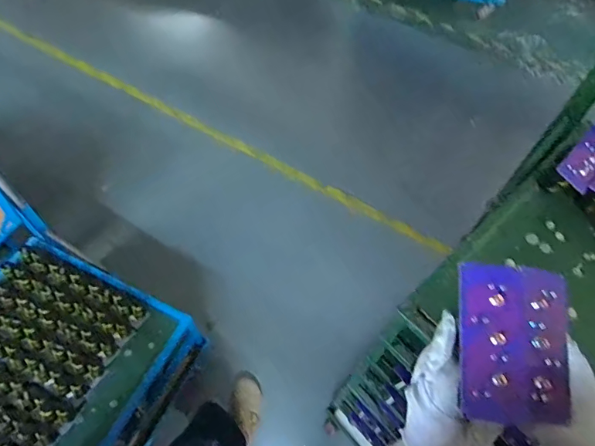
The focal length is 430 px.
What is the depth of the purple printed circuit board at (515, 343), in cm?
40.2
